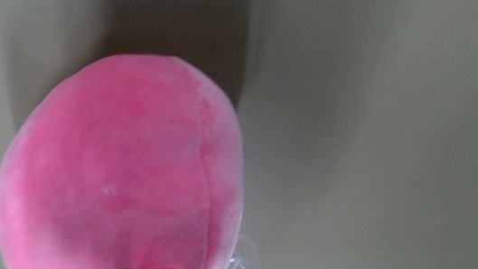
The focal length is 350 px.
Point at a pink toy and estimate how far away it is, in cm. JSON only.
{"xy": [120, 174], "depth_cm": 17.2}
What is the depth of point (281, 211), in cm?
34.4
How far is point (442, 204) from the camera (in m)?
0.364
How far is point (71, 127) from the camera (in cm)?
18.4
